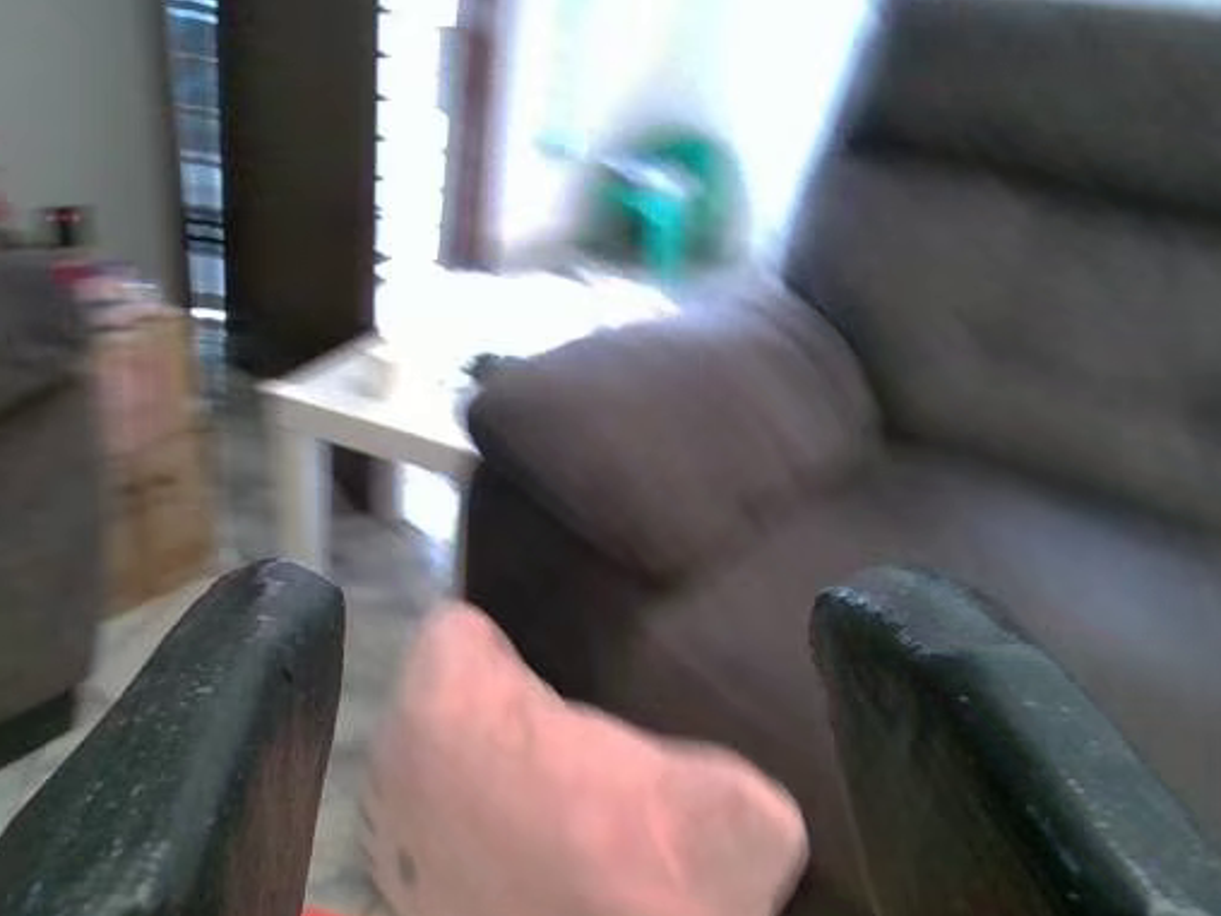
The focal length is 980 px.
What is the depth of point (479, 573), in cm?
94.0
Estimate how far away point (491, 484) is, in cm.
88.8
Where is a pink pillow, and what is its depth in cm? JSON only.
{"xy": [616, 861], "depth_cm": 77.5}
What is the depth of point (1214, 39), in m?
0.91
